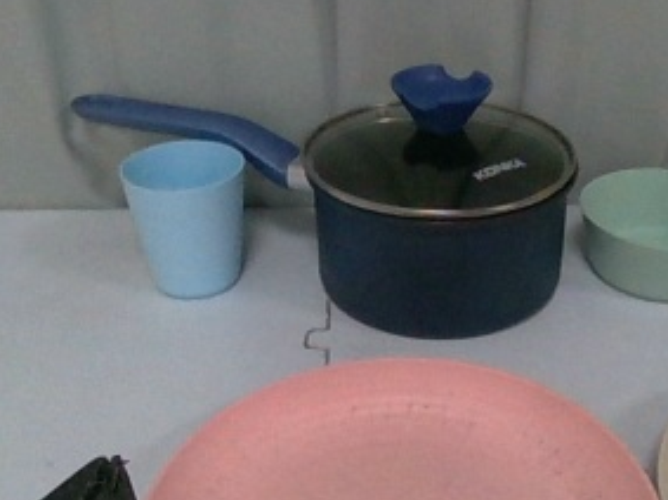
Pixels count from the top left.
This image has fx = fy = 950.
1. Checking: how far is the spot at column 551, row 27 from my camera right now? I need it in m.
Depth: 0.607 m.
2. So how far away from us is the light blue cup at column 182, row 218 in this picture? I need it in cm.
The light blue cup at column 182, row 218 sits about 57.6 cm away.
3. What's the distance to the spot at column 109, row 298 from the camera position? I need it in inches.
24.4 in.
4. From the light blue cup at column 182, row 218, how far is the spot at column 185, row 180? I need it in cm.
Straight line: 5.6 cm.
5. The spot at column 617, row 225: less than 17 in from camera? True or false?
false
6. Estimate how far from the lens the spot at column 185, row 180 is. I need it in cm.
Roughly 62.5 cm.
